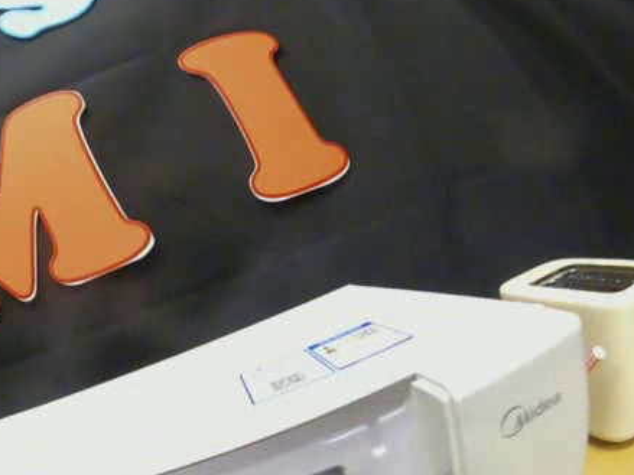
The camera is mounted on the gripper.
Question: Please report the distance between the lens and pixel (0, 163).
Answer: 20.5 inches

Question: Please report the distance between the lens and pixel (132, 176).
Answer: 22.6 inches

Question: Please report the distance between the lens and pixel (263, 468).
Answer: 6.5 inches

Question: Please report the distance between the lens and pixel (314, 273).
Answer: 24.9 inches

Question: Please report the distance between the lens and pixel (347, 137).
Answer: 26.6 inches

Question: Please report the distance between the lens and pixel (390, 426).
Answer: 7.2 inches

